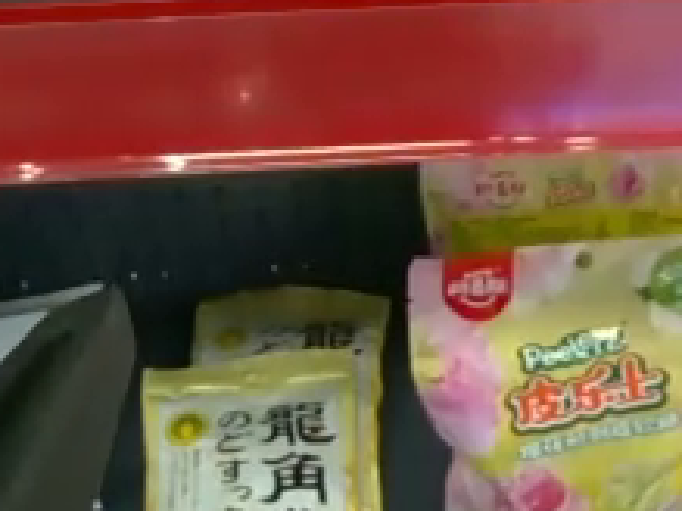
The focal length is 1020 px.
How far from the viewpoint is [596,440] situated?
504mm

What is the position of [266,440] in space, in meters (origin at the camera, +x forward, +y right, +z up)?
(0.610, -0.044, -0.112)

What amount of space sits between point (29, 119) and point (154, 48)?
3.3cm

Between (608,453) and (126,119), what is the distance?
35.1 centimetres

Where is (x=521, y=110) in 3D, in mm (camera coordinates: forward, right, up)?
(235, 42, 33)

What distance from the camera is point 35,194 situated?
0.668m

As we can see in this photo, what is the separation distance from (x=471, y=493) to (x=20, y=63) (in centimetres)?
38.1

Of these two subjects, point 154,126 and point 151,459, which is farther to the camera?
point 151,459

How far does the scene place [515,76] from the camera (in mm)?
233

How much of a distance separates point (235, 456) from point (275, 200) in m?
0.168

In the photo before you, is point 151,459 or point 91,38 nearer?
point 91,38

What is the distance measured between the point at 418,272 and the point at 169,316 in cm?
29.6

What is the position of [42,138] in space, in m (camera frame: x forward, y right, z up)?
(0.242, -0.067, 0.026)

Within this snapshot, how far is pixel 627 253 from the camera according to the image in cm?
48.4

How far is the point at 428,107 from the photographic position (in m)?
0.235

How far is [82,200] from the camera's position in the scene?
678mm

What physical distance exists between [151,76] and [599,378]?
0.317 metres

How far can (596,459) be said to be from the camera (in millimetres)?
509

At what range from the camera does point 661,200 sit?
0.554 m

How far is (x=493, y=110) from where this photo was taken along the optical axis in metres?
0.235
